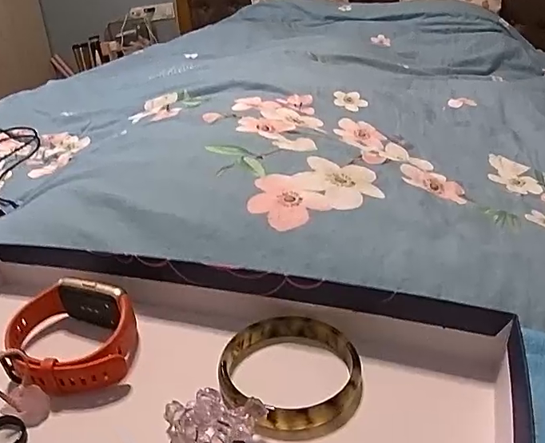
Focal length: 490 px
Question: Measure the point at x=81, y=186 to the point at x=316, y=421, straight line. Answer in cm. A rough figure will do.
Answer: My estimate is 43cm.

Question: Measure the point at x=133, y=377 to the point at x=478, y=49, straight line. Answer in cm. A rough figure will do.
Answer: My estimate is 157cm.

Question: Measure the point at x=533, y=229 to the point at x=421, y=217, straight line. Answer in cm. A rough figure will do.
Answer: My estimate is 14cm.

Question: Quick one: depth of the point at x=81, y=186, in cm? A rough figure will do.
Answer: It's about 52cm away.

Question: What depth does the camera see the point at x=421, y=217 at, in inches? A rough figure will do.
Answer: Its depth is about 18in.

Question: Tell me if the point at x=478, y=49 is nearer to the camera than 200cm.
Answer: Yes

